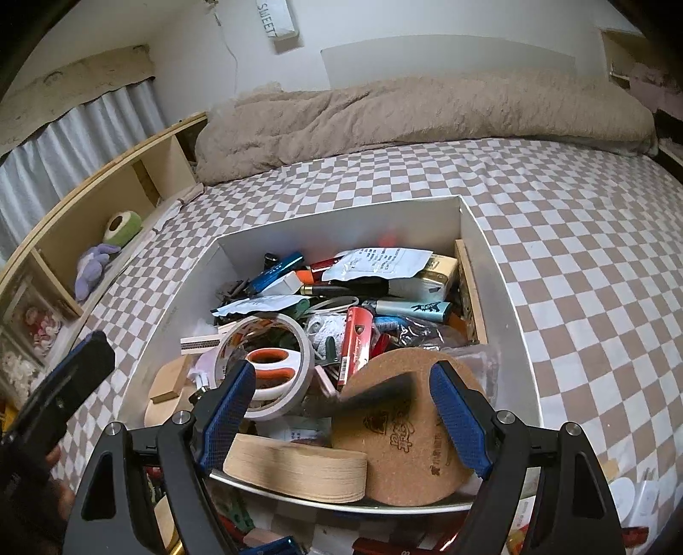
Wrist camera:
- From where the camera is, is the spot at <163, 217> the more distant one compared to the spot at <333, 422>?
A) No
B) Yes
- B) Yes
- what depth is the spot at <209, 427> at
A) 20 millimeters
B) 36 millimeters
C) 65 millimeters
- C) 65 millimeters
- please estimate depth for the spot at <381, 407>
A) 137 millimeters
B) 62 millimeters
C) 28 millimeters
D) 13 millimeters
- A) 137 millimeters
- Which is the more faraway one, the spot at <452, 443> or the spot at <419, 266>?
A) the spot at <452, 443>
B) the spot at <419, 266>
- B) the spot at <419, 266>
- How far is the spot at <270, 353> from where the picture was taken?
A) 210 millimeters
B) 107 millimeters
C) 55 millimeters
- A) 210 millimeters
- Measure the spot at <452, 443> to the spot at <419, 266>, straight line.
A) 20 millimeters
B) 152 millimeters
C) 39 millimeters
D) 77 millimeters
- B) 152 millimeters
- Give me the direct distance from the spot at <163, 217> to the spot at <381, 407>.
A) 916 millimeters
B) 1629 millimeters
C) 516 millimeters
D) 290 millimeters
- A) 916 millimeters
